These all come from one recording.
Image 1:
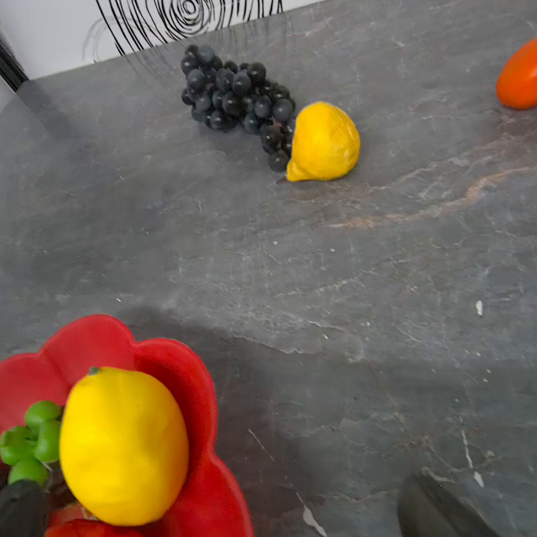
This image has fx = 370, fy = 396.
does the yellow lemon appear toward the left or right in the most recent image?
left
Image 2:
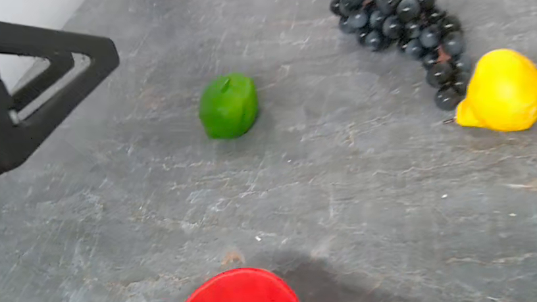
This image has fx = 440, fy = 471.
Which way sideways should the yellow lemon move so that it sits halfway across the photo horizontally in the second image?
left
